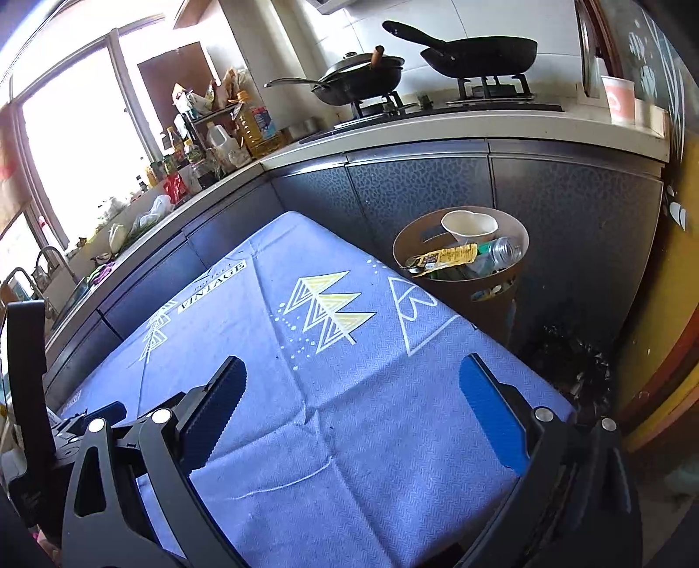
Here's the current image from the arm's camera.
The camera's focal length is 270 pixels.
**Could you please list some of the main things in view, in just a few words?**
Table, pans, stove, bin, cabinets, windows, bottles.

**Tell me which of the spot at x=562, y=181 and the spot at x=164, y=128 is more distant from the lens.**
I think the spot at x=164, y=128.

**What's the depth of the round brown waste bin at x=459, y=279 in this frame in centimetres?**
I'd say 33.3 cm.

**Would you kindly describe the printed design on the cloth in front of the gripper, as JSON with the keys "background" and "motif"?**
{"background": "blue", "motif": "white and yellow tree shapes with lettering"}

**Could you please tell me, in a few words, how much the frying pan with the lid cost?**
Sorry, the photo can't tell me.

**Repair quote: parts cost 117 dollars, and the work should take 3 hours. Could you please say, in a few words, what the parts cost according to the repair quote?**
117 dollars.

